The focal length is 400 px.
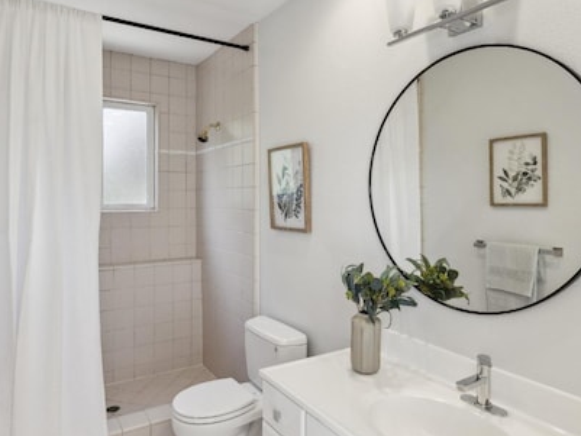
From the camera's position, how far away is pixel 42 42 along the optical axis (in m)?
1.91

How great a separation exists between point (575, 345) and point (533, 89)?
71 centimetres

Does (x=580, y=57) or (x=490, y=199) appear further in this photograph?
(x=490, y=199)

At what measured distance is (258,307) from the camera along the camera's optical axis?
99.4 inches

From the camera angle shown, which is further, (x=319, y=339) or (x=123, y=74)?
(x=123, y=74)

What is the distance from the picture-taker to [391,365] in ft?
5.20

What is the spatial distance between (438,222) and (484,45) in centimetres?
59

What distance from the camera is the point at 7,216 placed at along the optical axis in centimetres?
185

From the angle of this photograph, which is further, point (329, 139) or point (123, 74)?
point (123, 74)

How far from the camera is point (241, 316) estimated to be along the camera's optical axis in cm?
274

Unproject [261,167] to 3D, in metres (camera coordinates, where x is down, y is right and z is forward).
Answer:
(-0.32, -0.18, 2.49)

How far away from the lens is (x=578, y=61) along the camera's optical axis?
42.3 inches

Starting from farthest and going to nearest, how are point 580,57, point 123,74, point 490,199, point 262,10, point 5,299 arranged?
point 123,74
point 262,10
point 5,299
point 490,199
point 580,57

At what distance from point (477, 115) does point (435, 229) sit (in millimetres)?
412

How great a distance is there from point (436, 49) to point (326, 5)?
0.73m

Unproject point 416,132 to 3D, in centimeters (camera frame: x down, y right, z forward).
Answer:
(-32, 47, 150)

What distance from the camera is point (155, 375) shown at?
3.15 metres

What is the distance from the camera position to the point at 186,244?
11.1 ft

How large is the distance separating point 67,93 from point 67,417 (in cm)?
161

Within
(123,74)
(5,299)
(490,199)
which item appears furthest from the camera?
(123,74)

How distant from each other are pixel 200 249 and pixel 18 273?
5.11 ft

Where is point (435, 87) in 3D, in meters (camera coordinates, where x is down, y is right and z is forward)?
(-0.46, 0.51, 1.42)

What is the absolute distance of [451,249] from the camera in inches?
55.4
